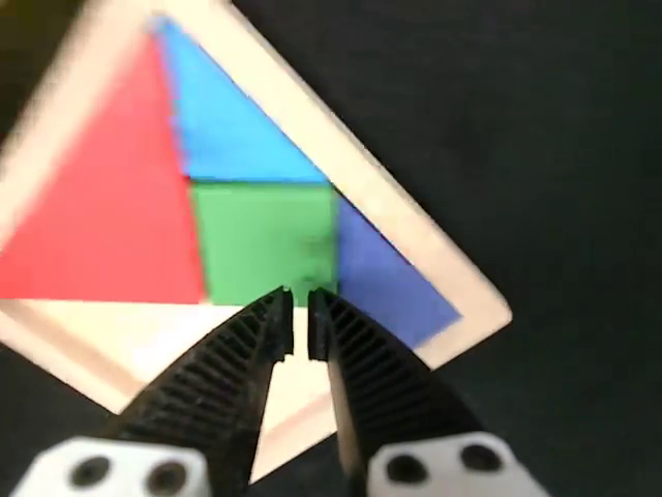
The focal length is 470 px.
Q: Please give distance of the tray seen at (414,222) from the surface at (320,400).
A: About 7.7 cm apart.
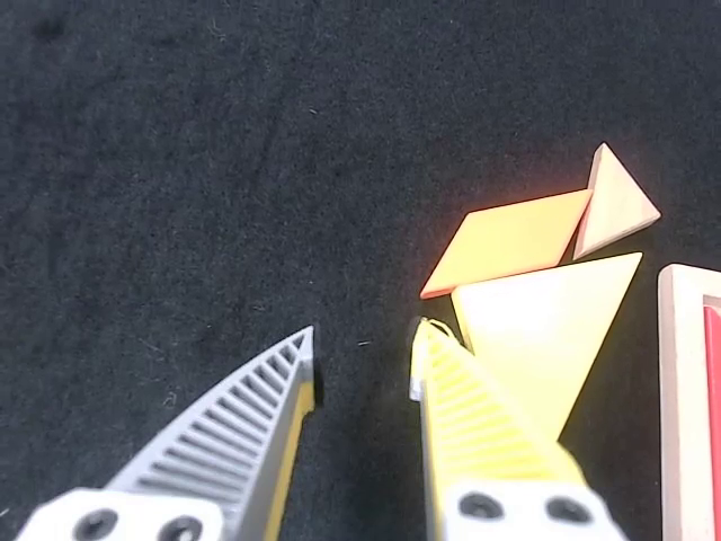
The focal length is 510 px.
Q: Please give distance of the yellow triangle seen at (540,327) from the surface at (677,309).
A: About 4.7 cm apart.
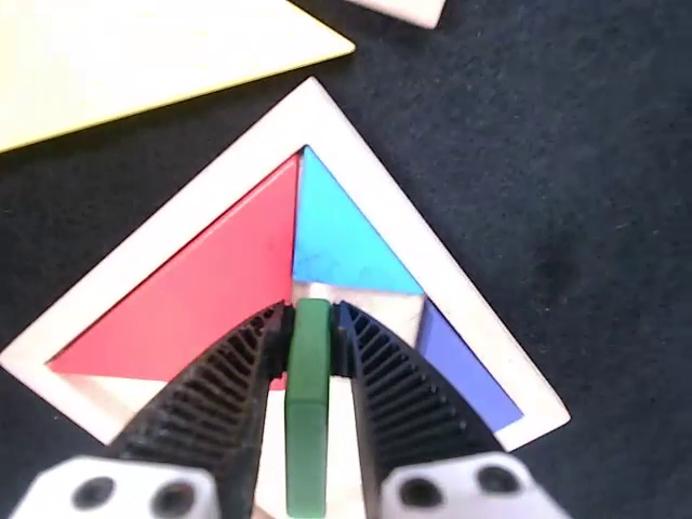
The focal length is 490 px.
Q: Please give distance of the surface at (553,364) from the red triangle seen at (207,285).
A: About 10.8 cm apart.
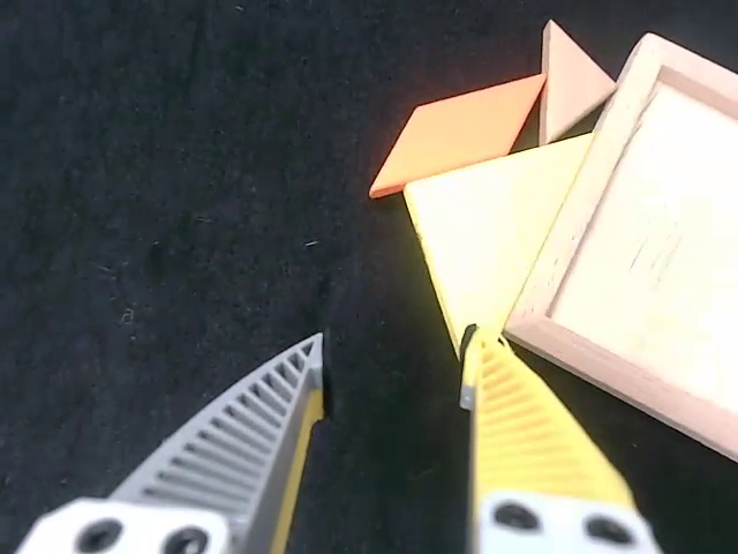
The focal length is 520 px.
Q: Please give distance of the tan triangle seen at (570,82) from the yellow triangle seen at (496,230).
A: About 6.0 cm apart.
